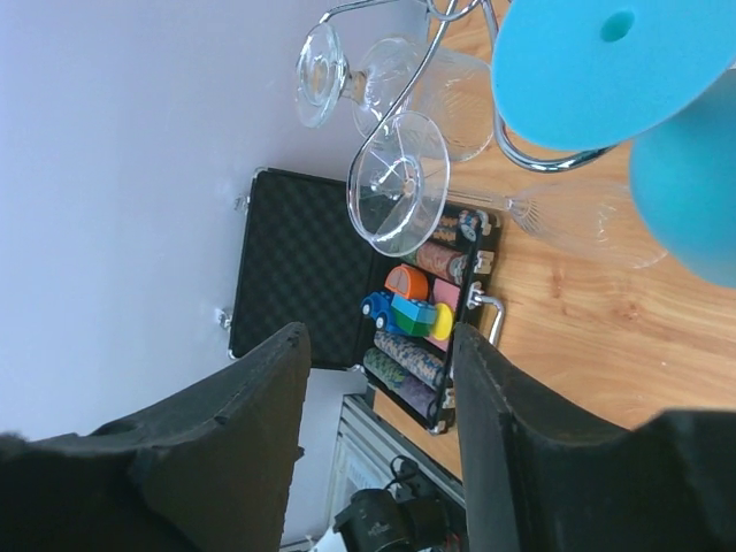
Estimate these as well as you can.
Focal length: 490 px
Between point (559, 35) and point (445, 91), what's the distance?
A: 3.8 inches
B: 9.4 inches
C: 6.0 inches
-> C: 6.0 inches
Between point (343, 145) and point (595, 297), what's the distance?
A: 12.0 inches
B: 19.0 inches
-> B: 19.0 inches
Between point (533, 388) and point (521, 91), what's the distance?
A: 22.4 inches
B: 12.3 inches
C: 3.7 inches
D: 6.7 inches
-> C: 3.7 inches
